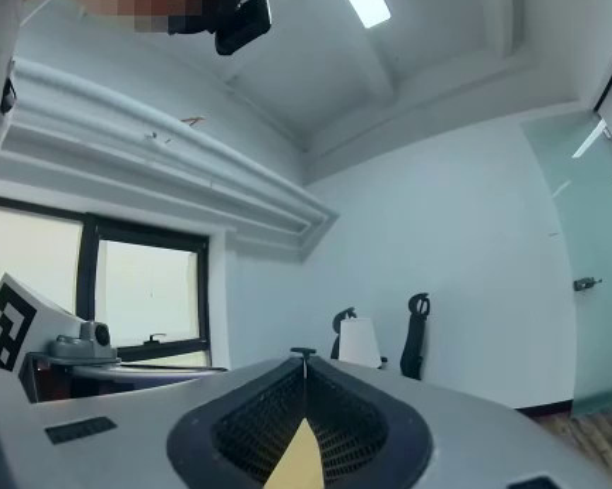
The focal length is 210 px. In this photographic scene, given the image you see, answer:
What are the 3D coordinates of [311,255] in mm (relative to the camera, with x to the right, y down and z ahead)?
(62, 115, 2322)

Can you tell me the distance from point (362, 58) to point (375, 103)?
1.950ft

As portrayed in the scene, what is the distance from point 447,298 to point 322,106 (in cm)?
237.8

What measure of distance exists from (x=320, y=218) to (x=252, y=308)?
3.727ft

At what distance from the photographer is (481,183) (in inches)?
56.13

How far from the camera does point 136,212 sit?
117.0 cm

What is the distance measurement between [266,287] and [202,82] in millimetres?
2039

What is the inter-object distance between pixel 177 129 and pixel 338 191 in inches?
65.48

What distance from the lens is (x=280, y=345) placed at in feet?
6.060

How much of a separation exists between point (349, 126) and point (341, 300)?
1.969 metres

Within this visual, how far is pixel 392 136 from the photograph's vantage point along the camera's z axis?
197.5 cm

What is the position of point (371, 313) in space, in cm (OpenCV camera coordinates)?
(58.4, 61.2, 181.8)

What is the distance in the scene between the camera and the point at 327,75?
192.4 centimetres

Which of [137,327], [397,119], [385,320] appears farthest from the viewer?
[397,119]

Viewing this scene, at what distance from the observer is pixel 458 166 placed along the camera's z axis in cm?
155.3

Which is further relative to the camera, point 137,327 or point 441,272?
point 441,272

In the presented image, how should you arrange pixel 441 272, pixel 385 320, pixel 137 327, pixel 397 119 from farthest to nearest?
pixel 397 119 → pixel 385 320 → pixel 441 272 → pixel 137 327

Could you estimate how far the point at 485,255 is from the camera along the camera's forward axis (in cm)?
134.8

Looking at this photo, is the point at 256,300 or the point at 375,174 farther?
the point at 375,174

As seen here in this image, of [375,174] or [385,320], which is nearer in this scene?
[385,320]

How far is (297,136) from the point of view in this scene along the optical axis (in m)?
2.609

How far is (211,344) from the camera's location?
1.526 meters

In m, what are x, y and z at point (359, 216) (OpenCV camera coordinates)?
(0.522, -0.270, 2.045)
